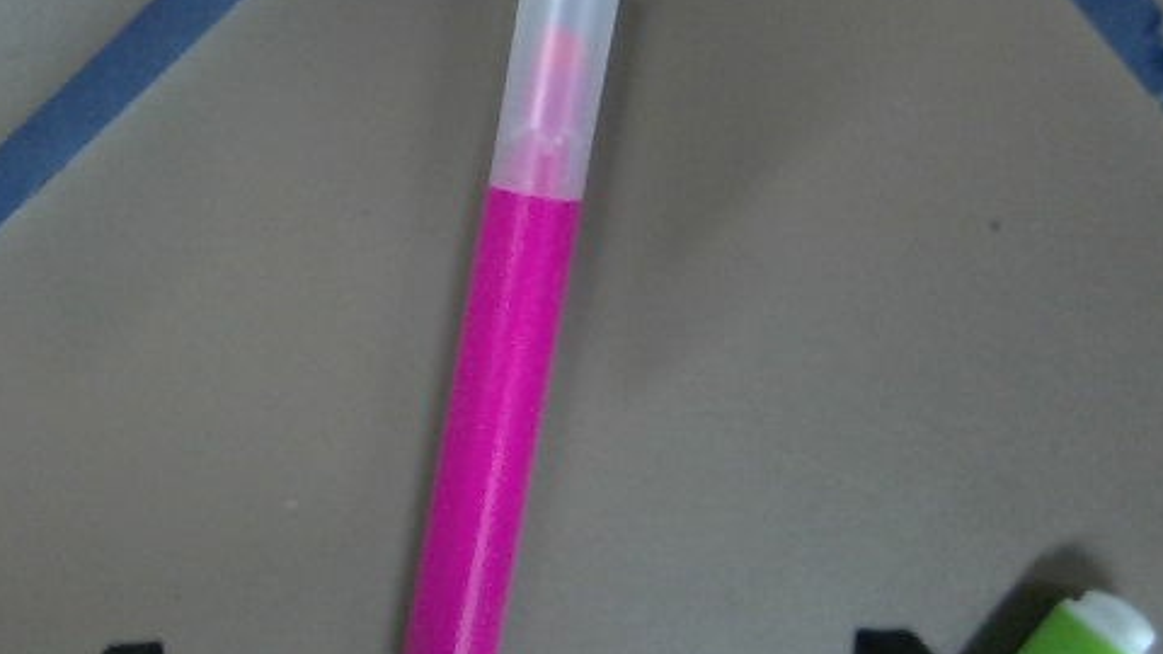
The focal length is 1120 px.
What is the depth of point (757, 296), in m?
0.186
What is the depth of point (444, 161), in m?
0.187
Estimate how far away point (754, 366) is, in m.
0.188
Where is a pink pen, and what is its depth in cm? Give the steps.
Location: (568, 3)
Edge pixels: (458, 354), (549, 370)
Apparent span = sqrt((549 - 458)^2 + (370 - 354)^2) = 92 px
Real span ≈ 1.5 cm
Depth = focal length * real span / apparent span = 1120 * 1.5 / 92 = 18.3 cm
